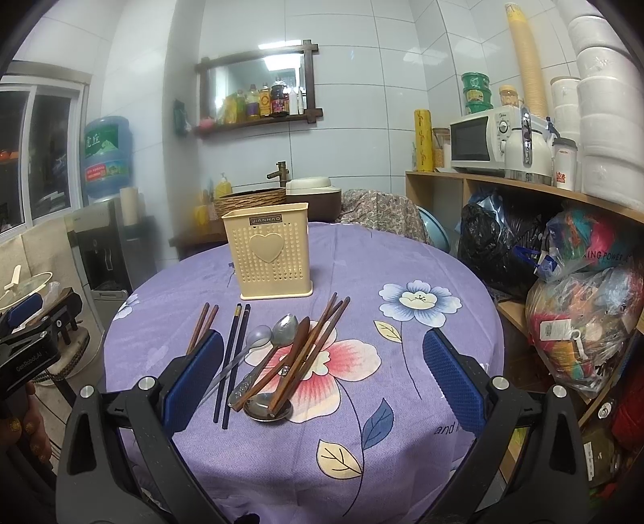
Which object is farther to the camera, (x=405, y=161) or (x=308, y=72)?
(x=405, y=161)

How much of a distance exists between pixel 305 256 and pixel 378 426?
28.5 centimetres

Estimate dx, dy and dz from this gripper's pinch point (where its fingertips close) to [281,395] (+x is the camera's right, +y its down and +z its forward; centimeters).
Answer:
(-4.3, 10.0, 9.2)

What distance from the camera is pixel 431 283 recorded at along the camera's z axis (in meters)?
0.437

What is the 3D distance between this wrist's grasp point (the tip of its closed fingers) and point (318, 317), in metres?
0.245

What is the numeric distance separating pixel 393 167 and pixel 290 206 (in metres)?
1.182

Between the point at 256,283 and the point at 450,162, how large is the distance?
110.9cm

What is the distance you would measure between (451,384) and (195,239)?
1.141 meters

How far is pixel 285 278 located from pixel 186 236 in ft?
2.820

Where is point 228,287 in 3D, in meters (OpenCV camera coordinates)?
(-0.193, 0.056, 0.480)

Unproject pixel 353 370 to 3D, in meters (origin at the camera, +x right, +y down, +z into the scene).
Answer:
(0.035, 0.125, 0.261)

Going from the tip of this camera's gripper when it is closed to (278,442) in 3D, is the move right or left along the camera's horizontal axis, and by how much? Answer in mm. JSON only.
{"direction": "left", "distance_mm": 41}

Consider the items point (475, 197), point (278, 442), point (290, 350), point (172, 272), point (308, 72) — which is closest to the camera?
point (278, 442)

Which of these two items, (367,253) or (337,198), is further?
(337,198)

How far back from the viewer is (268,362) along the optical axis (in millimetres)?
282

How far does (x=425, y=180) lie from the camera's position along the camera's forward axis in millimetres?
1411

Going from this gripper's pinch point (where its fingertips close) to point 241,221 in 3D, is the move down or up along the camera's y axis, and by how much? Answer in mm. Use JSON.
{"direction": "up", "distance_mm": 99}

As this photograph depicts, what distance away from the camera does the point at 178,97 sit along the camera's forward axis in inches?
38.22

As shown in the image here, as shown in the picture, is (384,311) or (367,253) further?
(367,253)

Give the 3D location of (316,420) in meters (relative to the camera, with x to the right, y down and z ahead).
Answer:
(-0.006, 0.151, 0.199)

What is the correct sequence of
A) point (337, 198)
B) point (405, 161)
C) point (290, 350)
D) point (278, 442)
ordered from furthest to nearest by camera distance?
point (405, 161) → point (337, 198) → point (290, 350) → point (278, 442)

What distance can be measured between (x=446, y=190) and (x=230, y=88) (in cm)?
145.2

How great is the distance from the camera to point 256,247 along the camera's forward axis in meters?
0.396

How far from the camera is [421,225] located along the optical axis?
105.5 cm

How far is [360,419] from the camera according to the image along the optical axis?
0.196m

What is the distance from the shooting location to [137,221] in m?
0.856

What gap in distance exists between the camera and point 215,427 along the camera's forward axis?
0.606 ft
